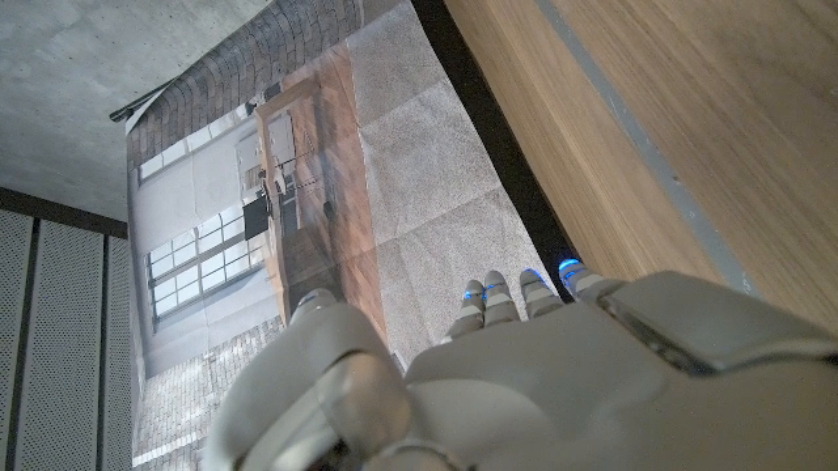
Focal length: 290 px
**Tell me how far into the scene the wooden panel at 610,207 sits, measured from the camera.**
The z-distance from the camera to the wooden panel at 610,207 is 30.7 cm.

